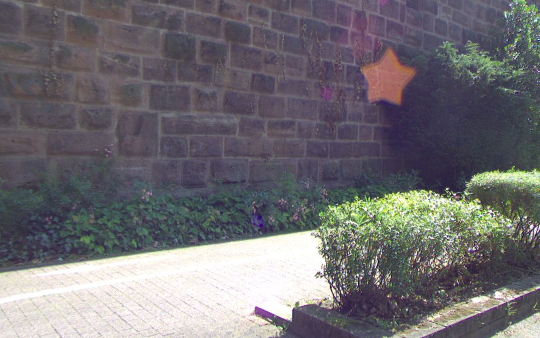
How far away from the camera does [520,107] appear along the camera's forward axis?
1179cm

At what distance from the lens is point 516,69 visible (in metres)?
10.5

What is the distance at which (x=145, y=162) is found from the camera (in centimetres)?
755

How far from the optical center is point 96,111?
6974 mm

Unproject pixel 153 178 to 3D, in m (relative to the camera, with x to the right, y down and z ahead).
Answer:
(-1.82, 0.15, 7.65)

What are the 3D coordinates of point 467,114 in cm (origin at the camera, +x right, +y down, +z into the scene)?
(462, -122, 1101)

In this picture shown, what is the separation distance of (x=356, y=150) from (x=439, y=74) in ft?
7.90

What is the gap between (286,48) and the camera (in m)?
9.20

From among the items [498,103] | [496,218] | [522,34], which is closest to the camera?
[496,218]

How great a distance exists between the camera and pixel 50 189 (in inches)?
238

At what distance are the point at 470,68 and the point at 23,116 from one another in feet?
31.0

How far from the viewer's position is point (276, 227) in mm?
7239

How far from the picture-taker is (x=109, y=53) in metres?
7.07

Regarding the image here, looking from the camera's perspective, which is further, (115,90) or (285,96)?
(285,96)

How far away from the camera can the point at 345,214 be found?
8275 mm

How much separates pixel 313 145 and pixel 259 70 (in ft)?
6.44

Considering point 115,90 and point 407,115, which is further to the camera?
point 407,115

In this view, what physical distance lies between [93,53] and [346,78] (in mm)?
5385

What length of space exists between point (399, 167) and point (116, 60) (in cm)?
722

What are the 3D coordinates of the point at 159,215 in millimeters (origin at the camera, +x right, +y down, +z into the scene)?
(-1423, 571, 6318)

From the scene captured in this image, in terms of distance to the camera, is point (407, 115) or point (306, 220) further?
point (407, 115)

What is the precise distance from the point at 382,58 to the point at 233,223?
607 centimetres

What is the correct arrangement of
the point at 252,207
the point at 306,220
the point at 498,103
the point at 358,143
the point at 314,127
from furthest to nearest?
the point at 498,103 > the point at 358,143 > the point at 314,127 > the point at 306,220 > the point at 252,207
